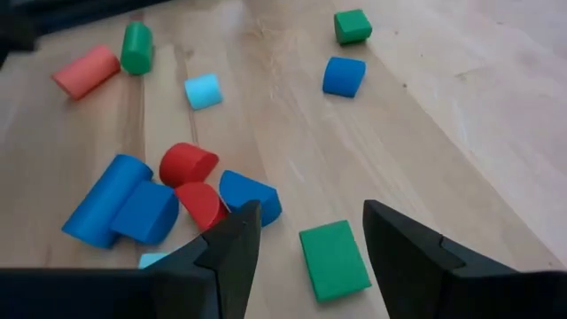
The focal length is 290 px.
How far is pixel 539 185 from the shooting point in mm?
187

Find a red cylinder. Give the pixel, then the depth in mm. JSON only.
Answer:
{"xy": [84, 72], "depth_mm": 298}

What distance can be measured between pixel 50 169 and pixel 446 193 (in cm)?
32.1

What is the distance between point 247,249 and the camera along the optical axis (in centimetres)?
8.4

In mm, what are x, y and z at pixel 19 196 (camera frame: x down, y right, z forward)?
(30, -221, 238)

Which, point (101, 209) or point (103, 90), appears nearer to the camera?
point (101, 209)

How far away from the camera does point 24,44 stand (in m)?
0.174

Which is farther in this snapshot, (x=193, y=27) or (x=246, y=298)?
(x=193, y=27)

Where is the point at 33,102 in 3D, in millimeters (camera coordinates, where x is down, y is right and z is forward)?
(-64, -278, 316)

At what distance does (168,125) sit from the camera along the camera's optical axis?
265mm

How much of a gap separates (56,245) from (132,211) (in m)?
0.072

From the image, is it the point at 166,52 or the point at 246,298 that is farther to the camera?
the point at 166,52

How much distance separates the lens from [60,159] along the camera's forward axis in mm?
258

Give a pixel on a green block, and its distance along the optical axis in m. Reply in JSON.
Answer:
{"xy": [334, 260], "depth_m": 0.155}

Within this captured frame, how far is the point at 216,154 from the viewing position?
0.237m

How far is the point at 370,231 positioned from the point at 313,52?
0.246 m

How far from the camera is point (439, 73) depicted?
0.259 meters

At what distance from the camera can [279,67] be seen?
0.963 ft

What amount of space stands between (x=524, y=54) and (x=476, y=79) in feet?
0.192
